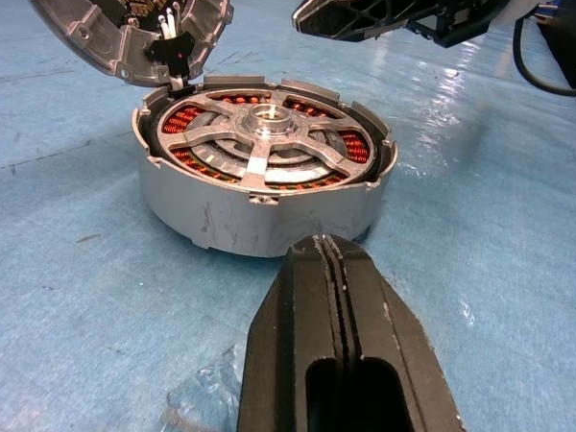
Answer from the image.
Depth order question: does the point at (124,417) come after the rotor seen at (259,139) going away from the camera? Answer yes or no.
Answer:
no
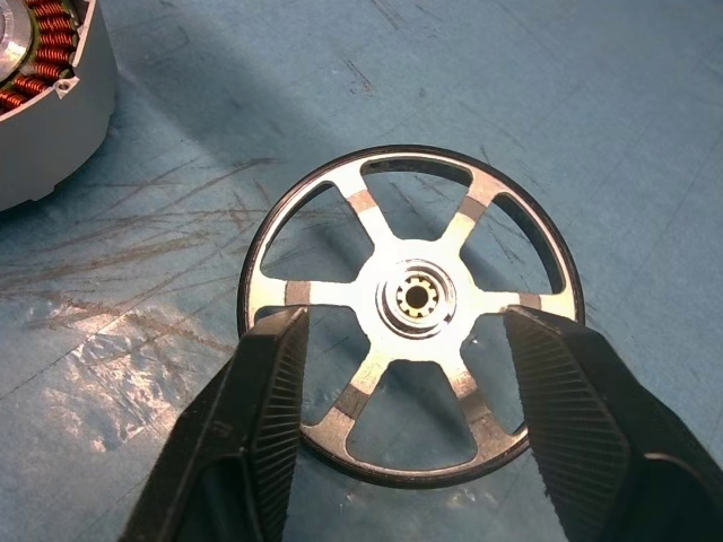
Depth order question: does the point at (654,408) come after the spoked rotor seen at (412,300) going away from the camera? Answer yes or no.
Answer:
no
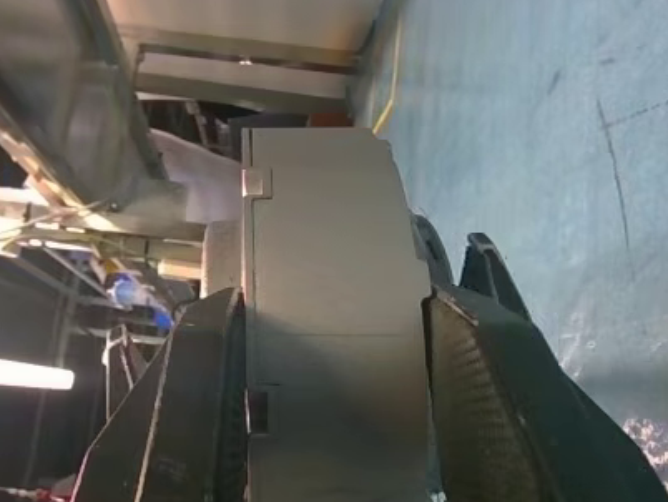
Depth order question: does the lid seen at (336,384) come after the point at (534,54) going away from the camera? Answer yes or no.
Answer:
no
